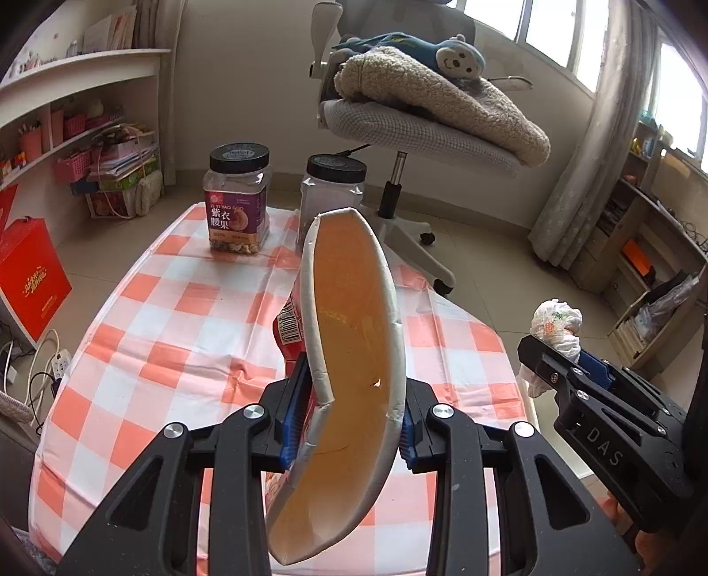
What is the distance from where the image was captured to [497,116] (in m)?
0.42

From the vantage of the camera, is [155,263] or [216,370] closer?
[216,370]

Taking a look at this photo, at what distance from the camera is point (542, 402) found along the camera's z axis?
0.45m

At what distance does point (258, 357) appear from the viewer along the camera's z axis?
0.30 m

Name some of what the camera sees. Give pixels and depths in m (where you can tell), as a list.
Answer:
- squashed paper noodle bowl (350, 355)
- checked tablecloth (177, 319): 0.314 m

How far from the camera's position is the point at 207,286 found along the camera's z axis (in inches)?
14.47

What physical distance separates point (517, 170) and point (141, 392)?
81.9 centimetres

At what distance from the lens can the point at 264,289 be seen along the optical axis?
15.01 inches

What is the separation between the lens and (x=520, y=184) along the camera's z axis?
3.910ft

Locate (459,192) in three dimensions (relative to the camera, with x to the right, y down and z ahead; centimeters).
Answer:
(57.5, -52.2, 126.4)

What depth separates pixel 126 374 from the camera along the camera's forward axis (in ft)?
0.78

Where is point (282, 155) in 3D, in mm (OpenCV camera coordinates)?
(-310, -642, 1135)

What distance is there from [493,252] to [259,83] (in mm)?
1344

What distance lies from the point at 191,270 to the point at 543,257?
5.090 ft

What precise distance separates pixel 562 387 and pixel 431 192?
4.408 ft

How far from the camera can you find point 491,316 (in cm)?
85.4

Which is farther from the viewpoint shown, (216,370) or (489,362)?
(489,362)

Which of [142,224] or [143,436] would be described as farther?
[142,224]
